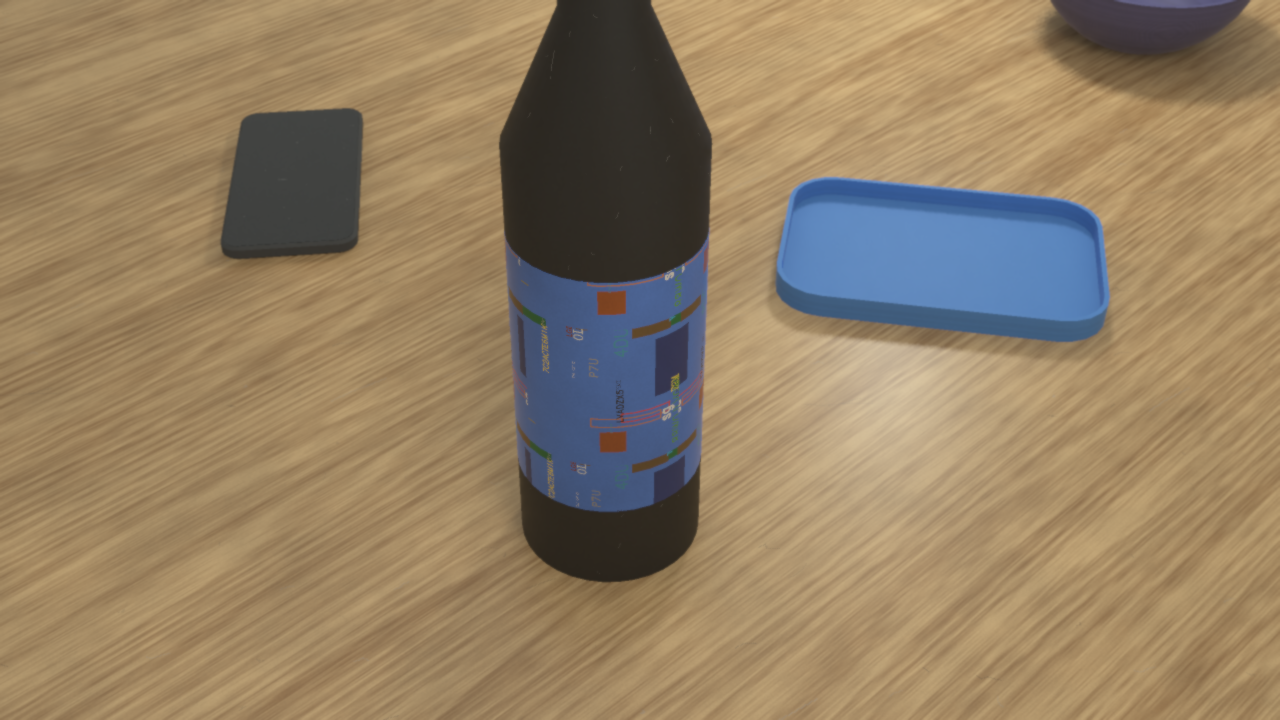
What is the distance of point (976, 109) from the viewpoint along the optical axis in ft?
3.12

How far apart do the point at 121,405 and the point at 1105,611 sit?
0.45 m

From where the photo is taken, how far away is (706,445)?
0.70m

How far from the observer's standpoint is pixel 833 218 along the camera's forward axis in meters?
0.85

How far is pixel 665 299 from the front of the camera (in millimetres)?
553

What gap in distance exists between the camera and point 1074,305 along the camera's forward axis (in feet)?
2.57

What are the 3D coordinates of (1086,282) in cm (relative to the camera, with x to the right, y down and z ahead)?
(23.2, -4.0, 79.8)

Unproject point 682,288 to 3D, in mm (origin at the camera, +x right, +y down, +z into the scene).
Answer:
(15, -26, 556)

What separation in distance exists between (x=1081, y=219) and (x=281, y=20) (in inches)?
21.64

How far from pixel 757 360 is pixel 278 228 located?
273 millimetres

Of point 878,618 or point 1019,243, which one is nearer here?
point 878,618

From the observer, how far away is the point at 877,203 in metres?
0.86

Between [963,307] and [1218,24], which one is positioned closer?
[963,307]

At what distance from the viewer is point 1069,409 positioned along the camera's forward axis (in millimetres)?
721

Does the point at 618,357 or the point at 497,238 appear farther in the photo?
the point at 497,238

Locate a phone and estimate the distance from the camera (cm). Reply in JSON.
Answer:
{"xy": [295, 184], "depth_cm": 86.3}

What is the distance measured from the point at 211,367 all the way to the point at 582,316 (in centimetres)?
27.0

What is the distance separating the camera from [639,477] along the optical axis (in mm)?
600
